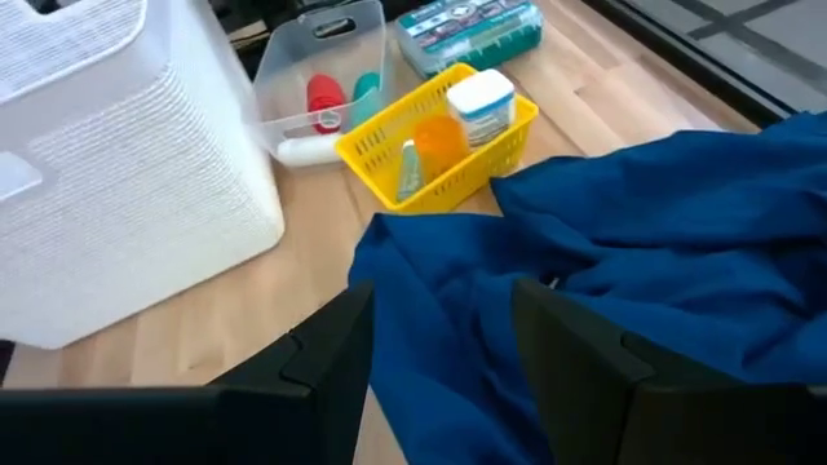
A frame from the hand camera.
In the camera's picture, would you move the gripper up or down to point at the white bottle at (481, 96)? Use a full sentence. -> To be aimed dead at the white bottle at (481, 96), I should move in my camera view up.
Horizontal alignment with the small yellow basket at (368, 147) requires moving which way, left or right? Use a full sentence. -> To line up with the small yellow basket, the gripper must shift left.
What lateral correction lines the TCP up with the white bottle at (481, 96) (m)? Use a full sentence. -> Relative to the jaws, the side-to-side position of the white bottle at (481, 96) is 0.046 m to the right.
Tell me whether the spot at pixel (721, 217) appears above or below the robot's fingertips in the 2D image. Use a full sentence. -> In the 2D image, the spot at pixel (721, 217) is above the robot's fingertips.
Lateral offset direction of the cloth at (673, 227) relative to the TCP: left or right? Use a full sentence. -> In this image, the cloth sits on the gripper's right.
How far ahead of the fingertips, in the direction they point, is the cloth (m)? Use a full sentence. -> For the fingertips to be even with the cloth, the arm must advance 0.127 m.
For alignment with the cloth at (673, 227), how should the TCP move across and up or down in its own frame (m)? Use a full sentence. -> Aligning the claw with the cloth at (673, 227) in the gripper's own frame takes 0.138 m to the right and 0.025 m down.
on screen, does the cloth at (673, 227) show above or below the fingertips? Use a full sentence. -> The cloth at (673, 227) appears above the fingertips in the image.
